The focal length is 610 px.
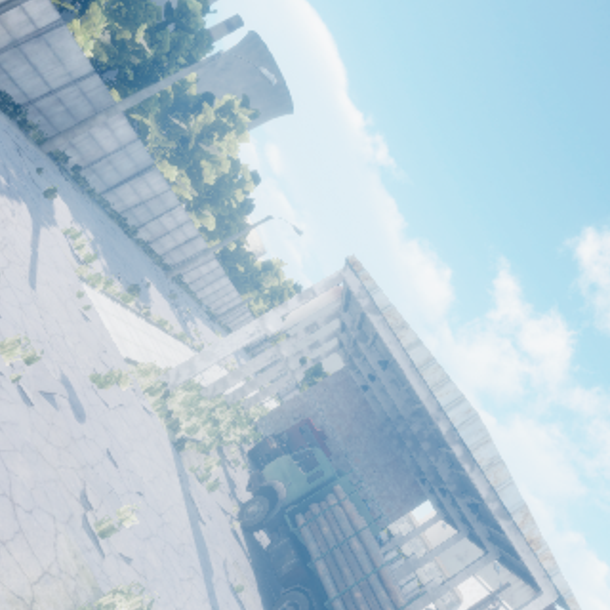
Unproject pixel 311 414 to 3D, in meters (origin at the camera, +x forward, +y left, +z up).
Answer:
(41.58, -0.57, -7.58)

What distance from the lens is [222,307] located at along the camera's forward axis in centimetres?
6803

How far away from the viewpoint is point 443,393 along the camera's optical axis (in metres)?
20.7

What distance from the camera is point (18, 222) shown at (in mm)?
17275

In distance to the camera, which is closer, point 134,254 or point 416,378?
point 416,378

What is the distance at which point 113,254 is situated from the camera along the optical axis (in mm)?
29191

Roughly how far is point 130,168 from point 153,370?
17.3 metres

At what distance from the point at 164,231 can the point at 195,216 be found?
314 inches

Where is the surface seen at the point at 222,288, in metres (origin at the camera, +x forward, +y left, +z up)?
(62.03, 8.11, 1.50)

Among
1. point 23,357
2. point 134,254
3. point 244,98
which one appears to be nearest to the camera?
point 23,357

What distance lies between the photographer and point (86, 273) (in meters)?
20.1

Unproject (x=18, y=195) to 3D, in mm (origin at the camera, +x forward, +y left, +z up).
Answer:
(19000, 8479, 3223)

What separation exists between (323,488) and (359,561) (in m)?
3.17

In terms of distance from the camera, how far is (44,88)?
25.7 metres

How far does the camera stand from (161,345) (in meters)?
26.9

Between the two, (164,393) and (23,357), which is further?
(164,393)

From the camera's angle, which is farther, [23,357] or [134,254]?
[134,254]

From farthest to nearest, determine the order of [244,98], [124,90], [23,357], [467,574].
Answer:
[244,98], [124,90], [467,574], [23,357]

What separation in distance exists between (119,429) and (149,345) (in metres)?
9.87

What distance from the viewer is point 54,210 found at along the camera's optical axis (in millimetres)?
22572

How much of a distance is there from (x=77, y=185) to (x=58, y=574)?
25.5 m

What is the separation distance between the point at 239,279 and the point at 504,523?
52249mm

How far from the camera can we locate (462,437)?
20.4m
